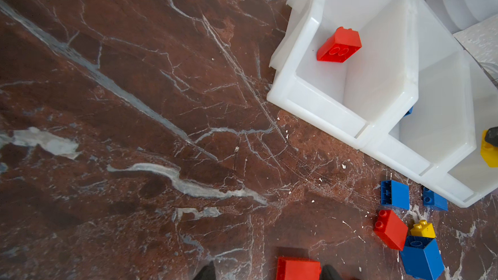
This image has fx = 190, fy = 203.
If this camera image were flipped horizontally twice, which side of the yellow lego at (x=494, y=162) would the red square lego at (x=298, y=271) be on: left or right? left
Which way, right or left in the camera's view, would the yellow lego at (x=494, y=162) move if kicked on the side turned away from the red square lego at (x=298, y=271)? left
